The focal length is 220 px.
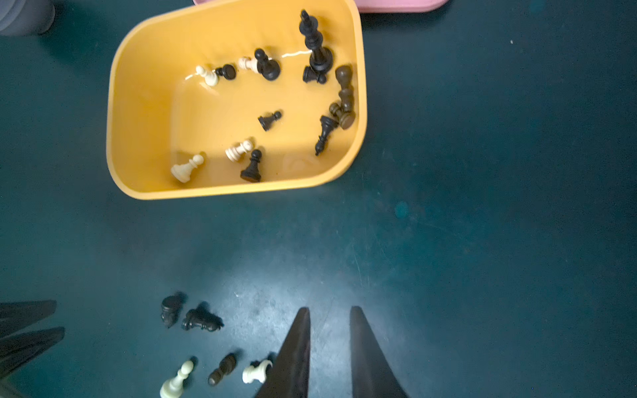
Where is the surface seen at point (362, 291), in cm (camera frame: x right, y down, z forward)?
(4.0, 8.9, 22.3)

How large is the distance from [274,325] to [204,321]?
79 mm

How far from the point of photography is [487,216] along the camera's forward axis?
20.7cm

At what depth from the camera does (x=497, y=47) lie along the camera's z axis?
22.0cm

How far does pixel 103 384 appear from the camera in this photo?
272mm

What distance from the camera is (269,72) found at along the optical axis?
0.812ft

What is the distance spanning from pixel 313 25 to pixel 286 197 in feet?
0.507

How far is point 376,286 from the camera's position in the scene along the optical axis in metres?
0.221

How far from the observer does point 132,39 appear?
21.9 cm

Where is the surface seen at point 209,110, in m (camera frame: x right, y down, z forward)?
(-0.139, -0.097, 0.274)

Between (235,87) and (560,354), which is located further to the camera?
(235,87)

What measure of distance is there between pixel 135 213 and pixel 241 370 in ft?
0.733

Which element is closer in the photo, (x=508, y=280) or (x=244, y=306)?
(x=508, y=280)

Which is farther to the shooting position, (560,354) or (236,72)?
(236,72)

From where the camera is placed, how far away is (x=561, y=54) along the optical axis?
20.8 centimetres

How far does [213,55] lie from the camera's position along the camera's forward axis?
0.830 feet

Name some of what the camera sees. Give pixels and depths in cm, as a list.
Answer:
- yellow-orange storage box [113, 103]: 21.5 cm

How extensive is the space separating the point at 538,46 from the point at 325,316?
32.0cm
